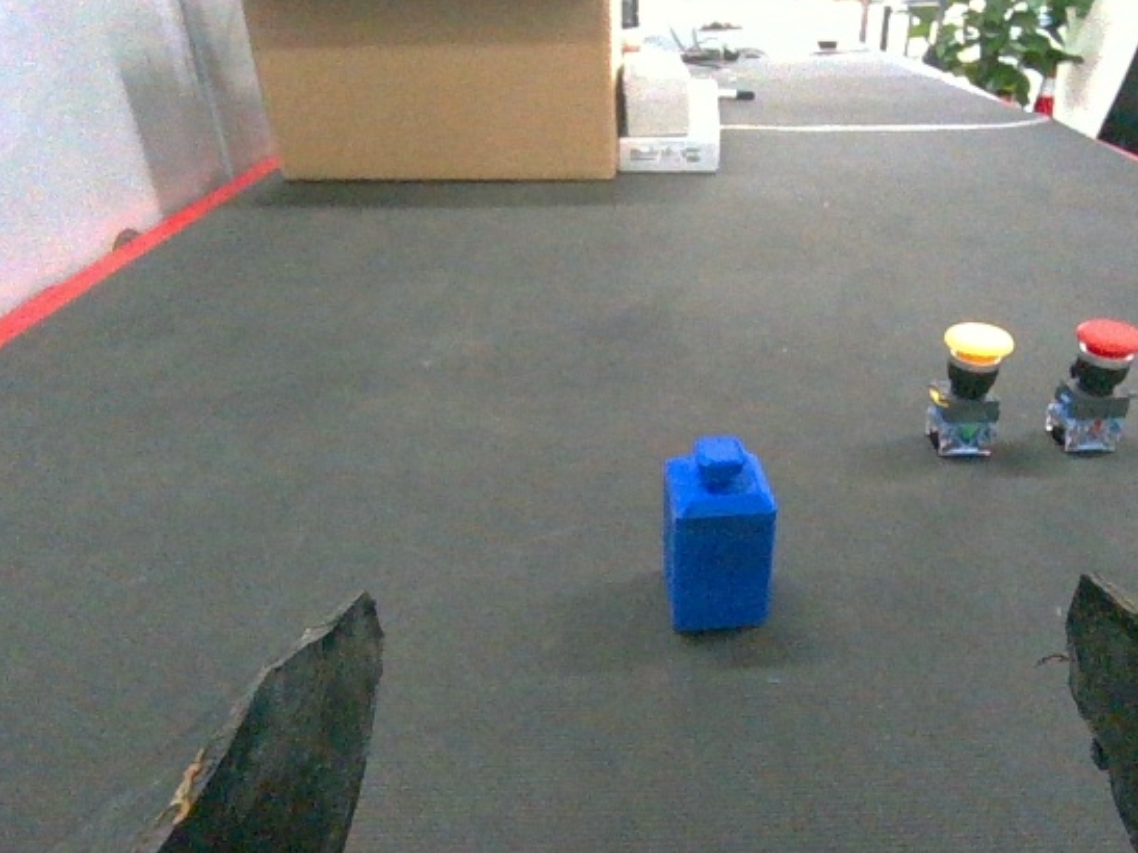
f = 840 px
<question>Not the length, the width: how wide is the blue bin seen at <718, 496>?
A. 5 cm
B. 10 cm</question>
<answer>A. 5 cm</answer>
